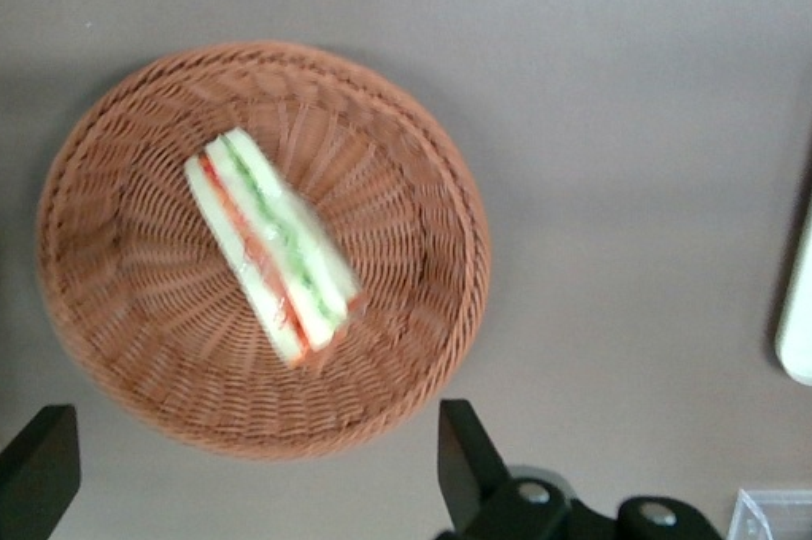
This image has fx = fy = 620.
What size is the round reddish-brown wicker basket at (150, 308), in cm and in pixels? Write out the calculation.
Real size: about 28.5 cm
Edge pixels: (38, 250), (488, 250)
Size in pixels = 488 - 38 = 450 px
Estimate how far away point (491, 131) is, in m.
0.421
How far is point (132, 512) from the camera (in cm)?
53.2
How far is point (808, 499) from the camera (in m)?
0.525
